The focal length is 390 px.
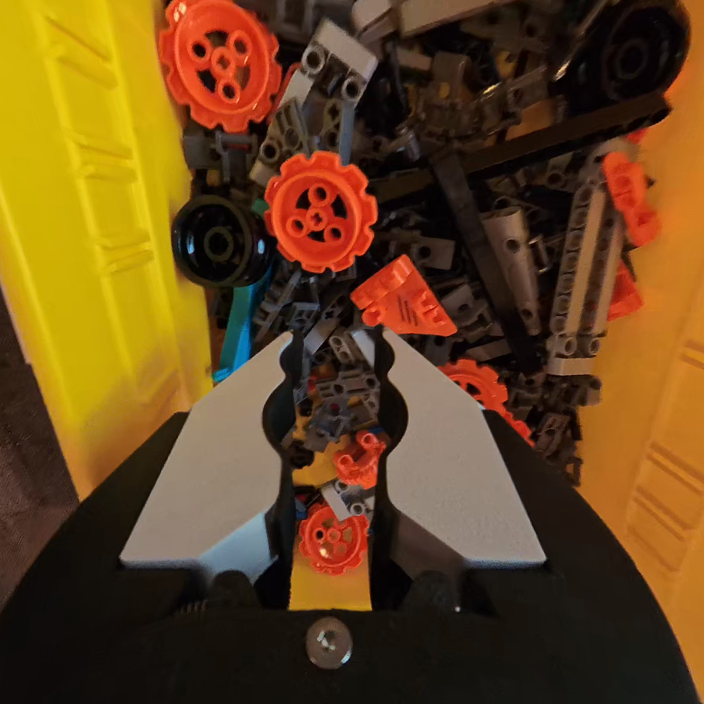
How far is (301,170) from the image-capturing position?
136 mm

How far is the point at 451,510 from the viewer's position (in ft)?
0.231

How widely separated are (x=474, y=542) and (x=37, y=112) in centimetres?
12.5

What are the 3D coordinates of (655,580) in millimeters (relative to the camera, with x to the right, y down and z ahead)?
(135, 102, 174)

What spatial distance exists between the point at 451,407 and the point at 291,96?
0.123 metres

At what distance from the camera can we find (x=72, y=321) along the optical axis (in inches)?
3.68

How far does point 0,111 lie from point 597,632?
0.447 ft

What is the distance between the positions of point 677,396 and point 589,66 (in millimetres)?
128

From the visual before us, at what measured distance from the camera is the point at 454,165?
0.442ft

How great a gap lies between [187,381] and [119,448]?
45 mm

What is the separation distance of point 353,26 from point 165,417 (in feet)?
0.491

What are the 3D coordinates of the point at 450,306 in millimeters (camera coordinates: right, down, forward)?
(40, -18, 164)

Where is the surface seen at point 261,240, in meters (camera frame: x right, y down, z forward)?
(-0.032, -0.039, 0.141)

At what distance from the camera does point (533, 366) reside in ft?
0.564

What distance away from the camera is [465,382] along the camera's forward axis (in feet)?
0.603

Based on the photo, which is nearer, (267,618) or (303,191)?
(267,618)

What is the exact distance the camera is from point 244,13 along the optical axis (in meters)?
0.133

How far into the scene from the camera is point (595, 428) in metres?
0.202

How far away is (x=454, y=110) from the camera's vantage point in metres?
0.155
